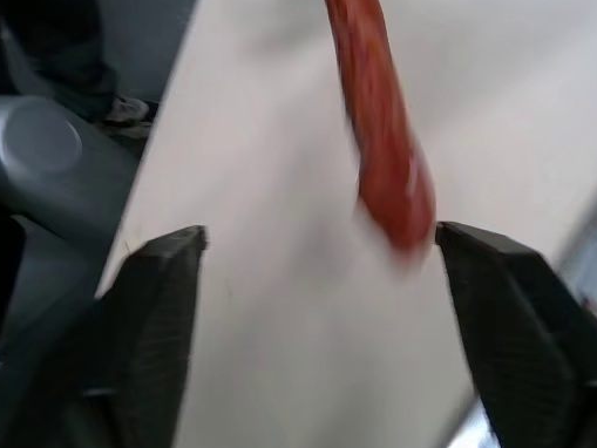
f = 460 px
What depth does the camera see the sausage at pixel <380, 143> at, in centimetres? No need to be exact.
The sausage at pixel <380, 143> sits about 11cm away.
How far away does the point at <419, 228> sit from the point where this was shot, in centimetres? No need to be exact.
Its depth is about 11cm.
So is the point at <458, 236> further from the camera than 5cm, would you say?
yep
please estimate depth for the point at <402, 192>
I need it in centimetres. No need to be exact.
11cm or so.
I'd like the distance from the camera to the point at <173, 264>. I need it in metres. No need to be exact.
Approximately 0.08m.
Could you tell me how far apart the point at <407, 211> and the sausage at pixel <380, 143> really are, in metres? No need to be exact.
Close to 0.02m.
